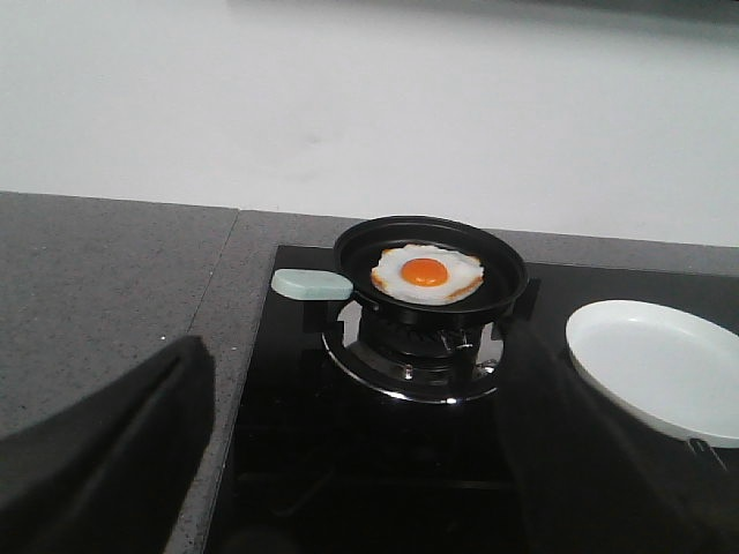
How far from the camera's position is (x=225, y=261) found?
2.061 ft

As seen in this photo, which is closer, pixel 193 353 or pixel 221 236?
pixel 193 353

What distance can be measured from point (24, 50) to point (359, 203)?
42.6 centimetres

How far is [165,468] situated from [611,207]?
77.1 centimetres

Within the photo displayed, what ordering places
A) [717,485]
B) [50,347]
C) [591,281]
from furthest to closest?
1. [591,281]
2. [50,347]
3. [717,485]

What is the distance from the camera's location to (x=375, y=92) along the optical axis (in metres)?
0.69

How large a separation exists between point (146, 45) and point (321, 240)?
0.30m

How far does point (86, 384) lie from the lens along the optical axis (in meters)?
0.44

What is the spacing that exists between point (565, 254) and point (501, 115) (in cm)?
19.4

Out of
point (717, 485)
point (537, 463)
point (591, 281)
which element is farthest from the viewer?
point (591, 281)

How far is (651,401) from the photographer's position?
47.2 centimetres

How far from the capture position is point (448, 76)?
0.68 m

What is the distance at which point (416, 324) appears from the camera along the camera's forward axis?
42.6cm

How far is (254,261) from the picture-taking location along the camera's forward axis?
634 mm

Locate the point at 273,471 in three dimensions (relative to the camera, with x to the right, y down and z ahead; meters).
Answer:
(-0.065, 0.146, 0.379)

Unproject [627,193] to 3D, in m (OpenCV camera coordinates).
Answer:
(0.341, -0.077, 0.757)

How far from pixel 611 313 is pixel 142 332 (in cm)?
44.7

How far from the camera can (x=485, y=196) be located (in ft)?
2.47

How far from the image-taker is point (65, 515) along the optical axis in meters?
0.07

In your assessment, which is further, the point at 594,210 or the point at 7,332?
the point at 594,210

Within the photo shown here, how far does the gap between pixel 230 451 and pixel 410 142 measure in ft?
1.48

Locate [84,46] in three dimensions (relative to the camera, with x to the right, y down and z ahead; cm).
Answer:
(-32.5, -23.3, 64.9)

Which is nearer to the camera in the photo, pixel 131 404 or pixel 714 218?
pixel 131 404
